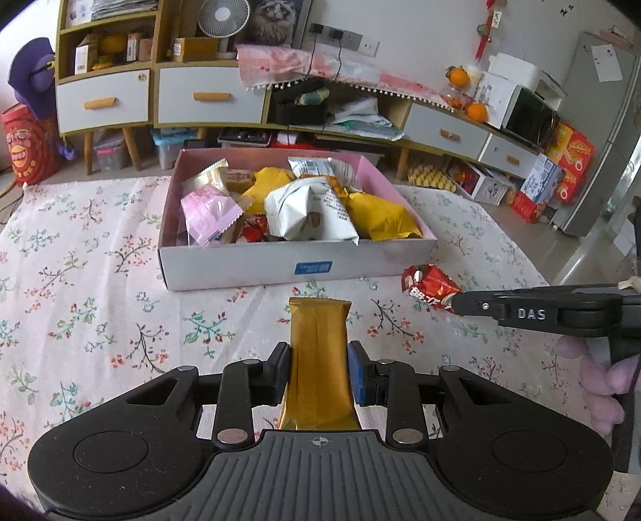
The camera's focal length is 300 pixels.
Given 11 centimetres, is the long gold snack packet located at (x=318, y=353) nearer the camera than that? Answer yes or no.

No

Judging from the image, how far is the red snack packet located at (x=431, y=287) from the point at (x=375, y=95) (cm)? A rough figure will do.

107 centimetres

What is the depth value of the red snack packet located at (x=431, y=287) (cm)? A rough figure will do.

24 centimetres

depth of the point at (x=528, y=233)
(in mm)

1337 millimetres

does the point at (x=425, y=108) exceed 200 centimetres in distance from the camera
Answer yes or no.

No

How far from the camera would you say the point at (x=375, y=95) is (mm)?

1015 millimetres

